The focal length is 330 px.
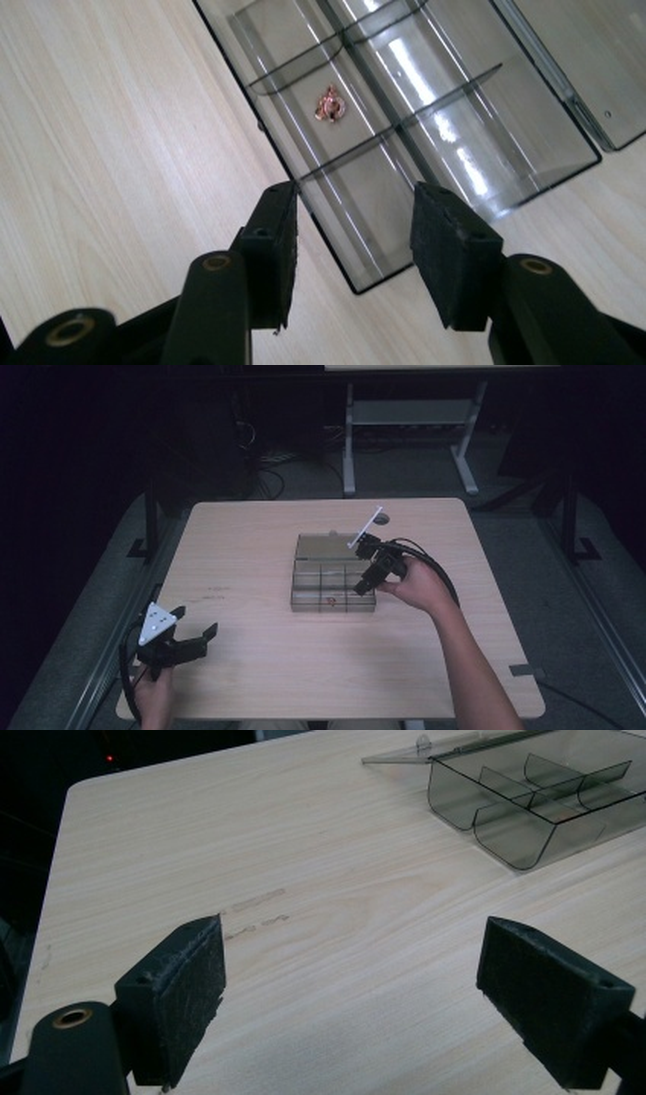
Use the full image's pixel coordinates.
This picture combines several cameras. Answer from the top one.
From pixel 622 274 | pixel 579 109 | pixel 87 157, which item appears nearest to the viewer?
pixel 579 109

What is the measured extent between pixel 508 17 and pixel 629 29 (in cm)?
6.9

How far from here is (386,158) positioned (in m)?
0.196

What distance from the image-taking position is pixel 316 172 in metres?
0.198

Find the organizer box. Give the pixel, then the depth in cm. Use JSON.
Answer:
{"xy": [488, 195], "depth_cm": 18.8}

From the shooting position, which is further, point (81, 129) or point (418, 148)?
point (81, 129)

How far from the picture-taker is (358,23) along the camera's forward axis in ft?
0.663

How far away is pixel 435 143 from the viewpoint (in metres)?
0.193

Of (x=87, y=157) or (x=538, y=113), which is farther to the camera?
(x=87, y=157)

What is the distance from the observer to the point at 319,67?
0.203 m

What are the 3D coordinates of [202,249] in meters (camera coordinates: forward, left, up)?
(0.203, 0.074, -0.042)

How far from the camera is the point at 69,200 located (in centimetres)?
21.3

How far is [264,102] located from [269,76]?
0.016 metres

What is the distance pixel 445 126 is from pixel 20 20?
293mm

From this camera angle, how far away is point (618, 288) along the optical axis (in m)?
0.178

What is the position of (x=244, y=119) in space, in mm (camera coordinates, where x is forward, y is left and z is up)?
(207, 49, 39)

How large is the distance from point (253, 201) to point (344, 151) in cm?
6.3

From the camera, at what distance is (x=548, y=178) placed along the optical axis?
183mm
